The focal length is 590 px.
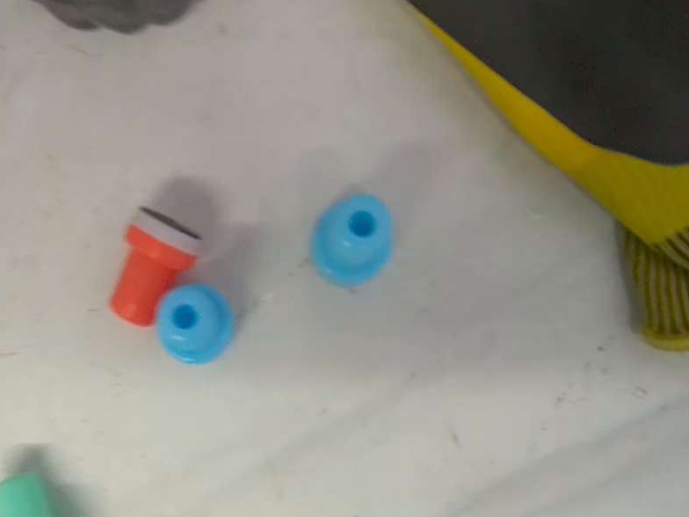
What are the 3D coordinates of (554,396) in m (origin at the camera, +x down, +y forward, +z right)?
(0.045, 0.219, 0.067)

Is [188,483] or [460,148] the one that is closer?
[188,483]

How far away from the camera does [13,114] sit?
21.3 cm

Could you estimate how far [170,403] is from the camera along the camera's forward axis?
0.203m

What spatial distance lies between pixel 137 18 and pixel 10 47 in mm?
54

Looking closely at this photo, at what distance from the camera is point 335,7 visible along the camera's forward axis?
23.3 centimetres

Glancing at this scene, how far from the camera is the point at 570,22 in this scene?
222 mm

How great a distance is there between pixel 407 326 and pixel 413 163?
54 mm

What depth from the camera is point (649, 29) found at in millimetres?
222

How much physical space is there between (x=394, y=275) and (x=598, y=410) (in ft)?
0.256

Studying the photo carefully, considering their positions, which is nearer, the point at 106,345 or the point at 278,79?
the point at 106,345

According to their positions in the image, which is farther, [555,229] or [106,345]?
[555,229]

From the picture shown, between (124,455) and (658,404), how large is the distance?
181 millimetres

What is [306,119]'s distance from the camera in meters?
0.225

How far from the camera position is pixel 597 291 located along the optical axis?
8.92 inches

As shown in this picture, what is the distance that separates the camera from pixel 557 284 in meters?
0.225

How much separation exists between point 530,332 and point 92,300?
0.154 metres

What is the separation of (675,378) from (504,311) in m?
0.057

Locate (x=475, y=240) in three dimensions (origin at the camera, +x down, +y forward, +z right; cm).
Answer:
(-0.4, 22.5, 4.1)

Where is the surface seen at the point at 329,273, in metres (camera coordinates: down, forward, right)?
(0.005, 0.206, -0.007)

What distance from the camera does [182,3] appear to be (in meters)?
0.216
